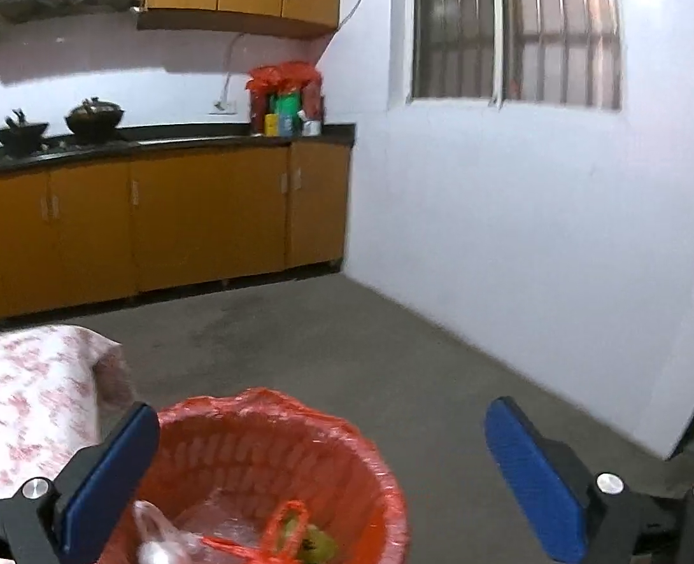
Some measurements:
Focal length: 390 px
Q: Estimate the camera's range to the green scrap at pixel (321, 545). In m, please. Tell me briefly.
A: Its depth is about 0.36 metres.
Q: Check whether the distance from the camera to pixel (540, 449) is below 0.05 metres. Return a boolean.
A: false
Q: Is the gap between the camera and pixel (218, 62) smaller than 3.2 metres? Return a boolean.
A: true
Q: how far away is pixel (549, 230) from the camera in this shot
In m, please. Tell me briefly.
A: Close to 1.24 metres.
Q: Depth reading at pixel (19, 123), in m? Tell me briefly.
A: Somewhere near 1.23 metres.
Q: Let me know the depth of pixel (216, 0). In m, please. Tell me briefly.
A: Estimated at 1.55 metres.
